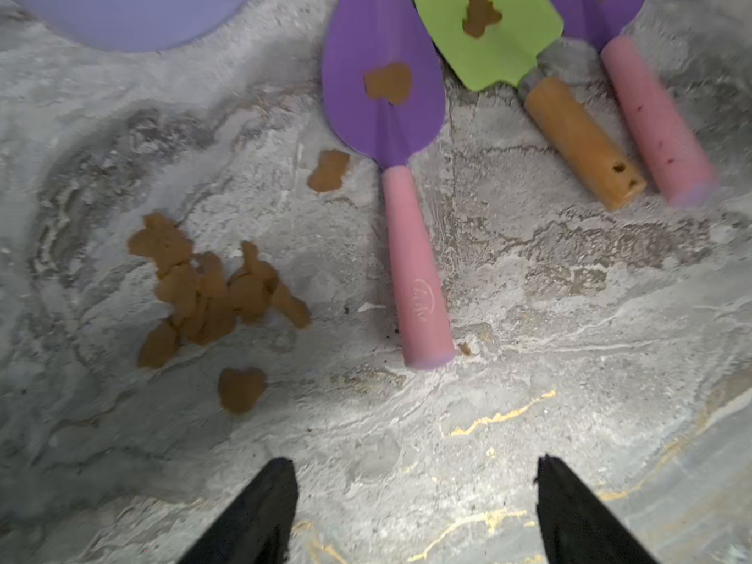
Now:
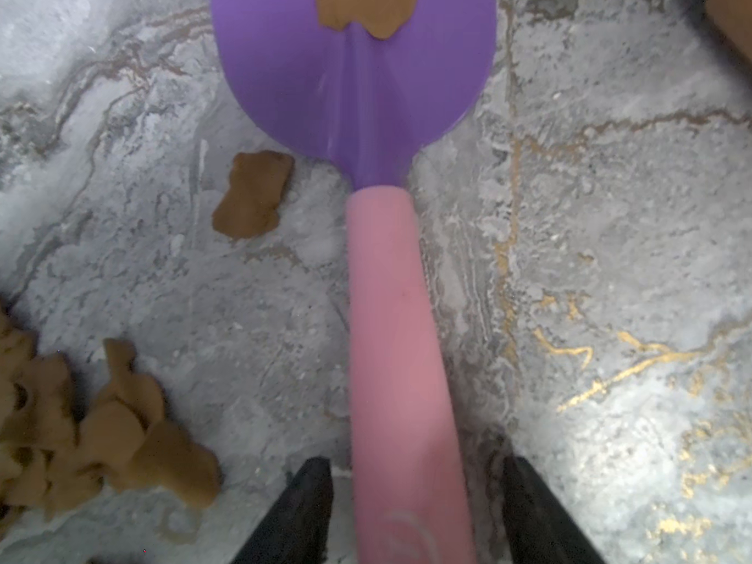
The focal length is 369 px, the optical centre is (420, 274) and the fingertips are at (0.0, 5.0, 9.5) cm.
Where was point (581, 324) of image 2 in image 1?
[483, 231]
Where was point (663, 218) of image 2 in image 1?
[514, 187]
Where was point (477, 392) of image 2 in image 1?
[440, 263]
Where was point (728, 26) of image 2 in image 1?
[532, 113]
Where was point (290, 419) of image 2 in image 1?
[347, 281]
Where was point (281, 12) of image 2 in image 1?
[350, 89]
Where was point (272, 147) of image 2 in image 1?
[340, 148]
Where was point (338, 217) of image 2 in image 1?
[372, 183]
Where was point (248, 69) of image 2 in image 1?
[335, 113]
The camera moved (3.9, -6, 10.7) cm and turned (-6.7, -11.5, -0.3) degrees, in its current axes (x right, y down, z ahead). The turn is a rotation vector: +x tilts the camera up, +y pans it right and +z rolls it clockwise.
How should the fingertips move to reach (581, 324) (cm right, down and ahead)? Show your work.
In image 1: (483, 231)
Lens distortion: small
Without the rotation = (483, 231) rotated by (6.7, 11.5, 0.3) degrees = (566, 183)
Shift in y = 183 - 324 = -141 px
Pixels from centre = 183 - 274 = -91 px
Depth = (focal length * move down - pixels from centre * move ahead) / shift = (369 * (-6) - (-91) * 10.7) / (-141) = (-2214 - (-973.7)) / (-141) = -1240.3 / (-141) = 8.8 cm
Right of the camera = (x - centre x) * depth / focal length = (581 - 420) * 8.8 / 369 = 3.8 cm
Down from the camera = (y - centre y) * depth / focal length = (324 - 274) * 8.8 / 369 = 1.2 cm
From the fingertips = (right, down, depth) - fingertips = (3.8, 1.2, 8.8) - (0.0, 5.0, 9.5) = (3.8, -3.8, -0.7) cm
Between the fingers? no
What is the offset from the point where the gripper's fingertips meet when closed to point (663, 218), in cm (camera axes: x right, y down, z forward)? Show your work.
In image 1: (514, 187)
Lens distortion: small, but non-square pixels can throw off triangulation
Depth by eye ≈ 9.2 cm
Right of the camera = (x - centre x) * depth / focal length = (663 - 420) * 9.2 / 369 = 6.1 cm
Down from the camera = (y - centre y) * depth / focal length = (218 - 274) * 9.2 / 369 = -1.4 cm
From the fingertips = (right, down, depth) - fingertips = (6.1, -1.4, 9.2) - (0.0, 5.0, 9.5) = (6.1, -6.4, -0.3) cm
Between the fingers? no
